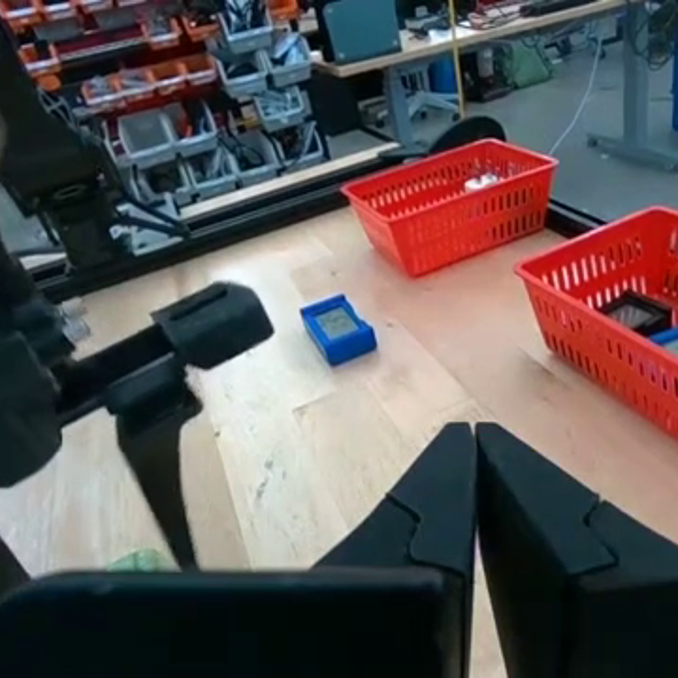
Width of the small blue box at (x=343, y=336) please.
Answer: The small blue box at (x=343, y=336): about 35 mm.
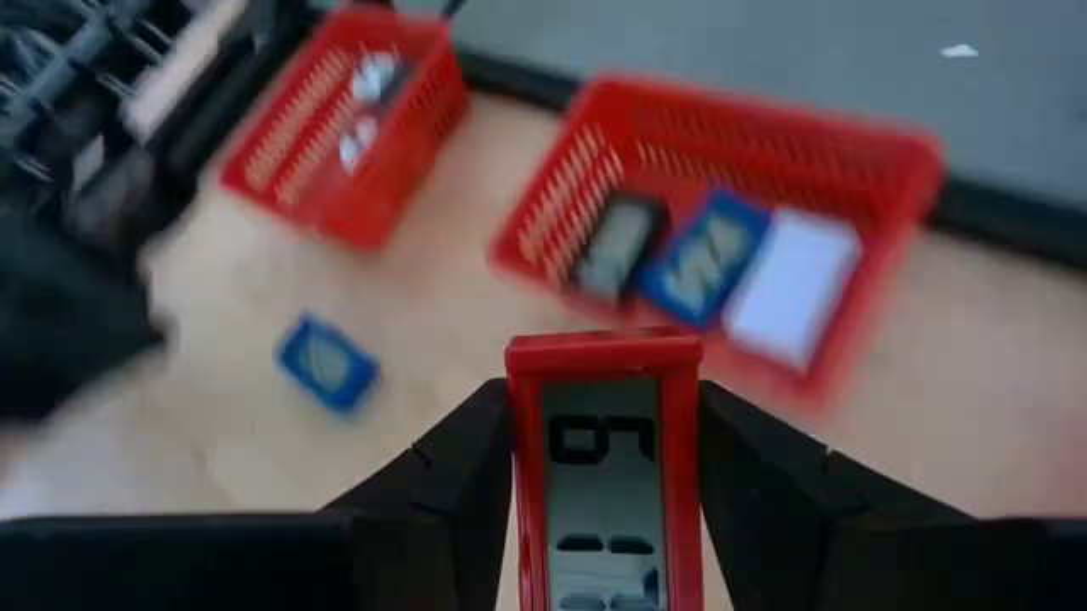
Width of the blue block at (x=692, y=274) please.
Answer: The blue block at (x=692, y=274): about 36 mm.
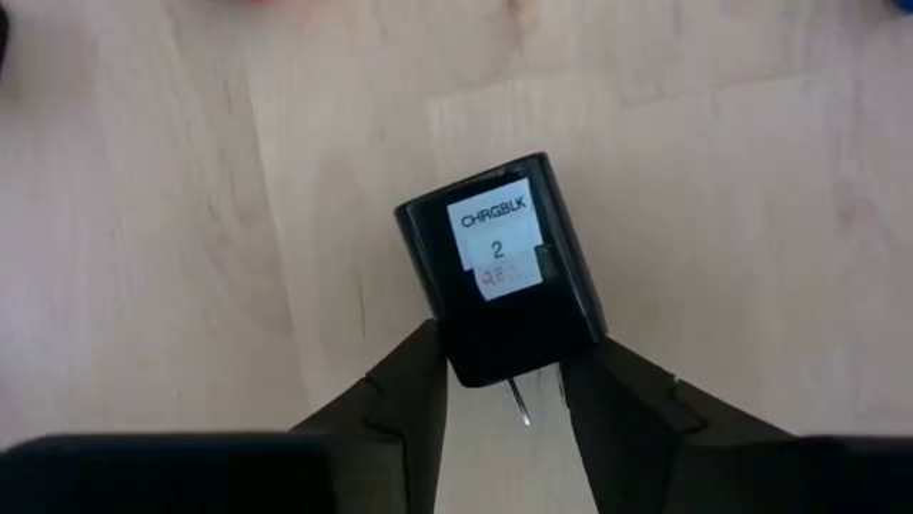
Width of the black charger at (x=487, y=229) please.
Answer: The black charger at (x=487, y=229): about 30 mm.
